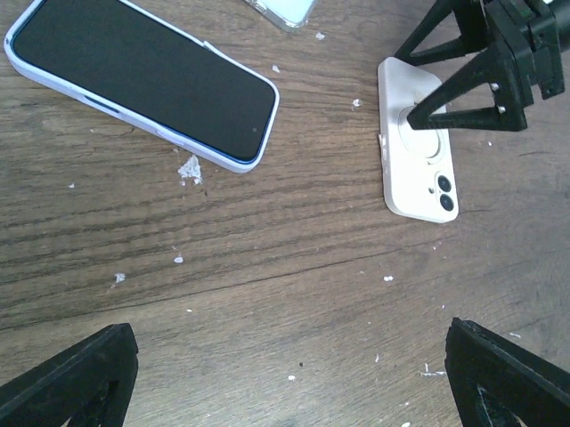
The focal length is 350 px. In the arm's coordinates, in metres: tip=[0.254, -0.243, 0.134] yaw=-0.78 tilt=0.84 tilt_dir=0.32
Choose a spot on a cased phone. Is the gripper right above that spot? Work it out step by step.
Cased phone: pixel (420, 191)
Spot straight below the gripper: (195, 332)
Gap right in the image ≈ 0.178 m
Gap up in the image ≈ 0.110 m
Image right, in the arm's axes = (cos(yaw), sin(yaw)) = (cos(-0.78), sin(-0.78)) = (0.711, -0.703)
Image up, in the arm's axes = (-sin(yaw), cos(yaw)) = (0.703, 0.711)
Move = gap right · image right + gap up · image up = 0.178 · (0.711, -0.703) + 0.110 · (0.703, 0.711) = (0.204, -0.047) m
New position = tip + move = (0.254, -0.243) + (0.204, -0.047) = (0.458, -0.290) m
Length of the move = √(0.204² + (-0.047)²) = 0.209 m
Lined up (within 0.02 m)? 0.209 ≥ 0.02, so no
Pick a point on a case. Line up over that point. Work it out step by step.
Case: pixel (30, 71)
Spot straight below the gripper: (195, 332)
Gap right in the image ≈ -0.100 m
Gap up in the image ≈ 0.137 m
Image right, in the arm's axes = (cos(yaw), sin(yaw)) = (cos(-0.78), sin(-0.78)) = (0.711, -0.703)
Image up, in the arm's axes = (-sin(yaw), cos(yaw)) = (0.703, 0.711)
Move = gap right · image right + gap up · image up = -0.100 · (0.711, -0.703) + 0.137 · (0.703, 0.711) = (0.025, 0.168) m
New position = tip + move = (0.254, -0.243) + (0.025, 0.168) = (0.279, -0.075) m
Length of the move = √(0.025² + 0.168²) = 0.170 m
Lined up already (within 0.02 m)? 0.170 ≥ 0.02, so no
